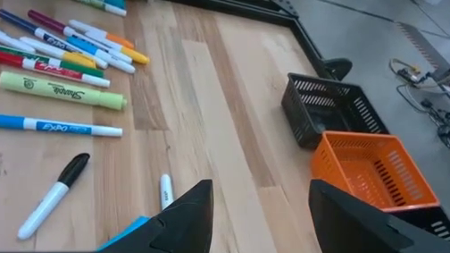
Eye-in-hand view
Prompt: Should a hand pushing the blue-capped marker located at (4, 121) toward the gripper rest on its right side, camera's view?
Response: no

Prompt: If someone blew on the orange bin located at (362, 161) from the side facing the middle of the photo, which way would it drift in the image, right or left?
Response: right

